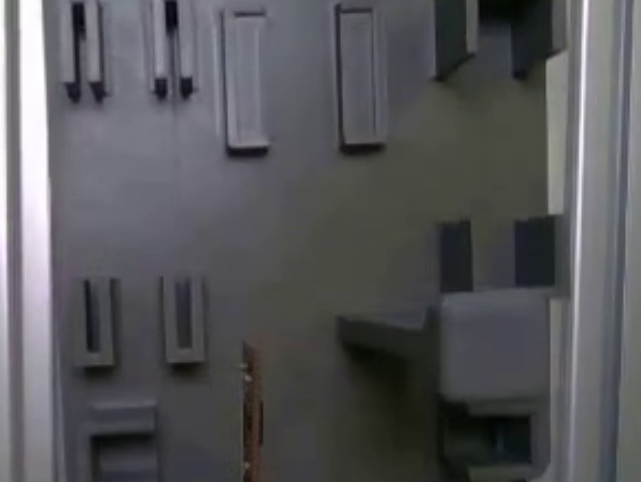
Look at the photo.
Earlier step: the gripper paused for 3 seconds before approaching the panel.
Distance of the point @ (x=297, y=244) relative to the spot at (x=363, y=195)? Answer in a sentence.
I get 3.4cm.
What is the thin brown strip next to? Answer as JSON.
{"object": "thin brown strip", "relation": "next to", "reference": "dark grey panel with raised brackets"}
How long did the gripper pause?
The gripper paused for 3 seconds.
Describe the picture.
A dark grey panel with raised slotted and rectangular fixtures stands between light metallic edges, with a thin brown strip near the bottom.
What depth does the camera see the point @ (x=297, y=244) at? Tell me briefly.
Estimated at 36.8cm.
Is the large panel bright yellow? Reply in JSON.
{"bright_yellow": false, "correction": "The panel is dark grey."}
